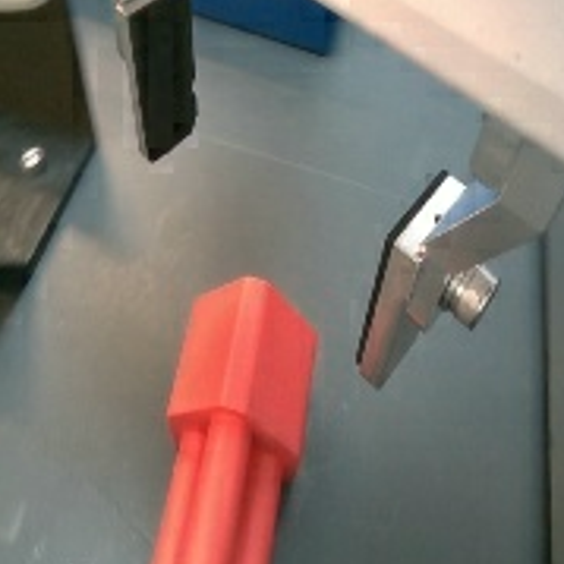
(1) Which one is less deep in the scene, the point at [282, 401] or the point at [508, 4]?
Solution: The point at [508, 4], I think.
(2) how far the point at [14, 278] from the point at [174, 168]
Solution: The distance is about 3.8 inches.
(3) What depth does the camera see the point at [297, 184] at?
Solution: Looks like 11.2 inches.
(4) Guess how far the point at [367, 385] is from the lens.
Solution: The camera is 9.0 inches from the point at [367, 385].
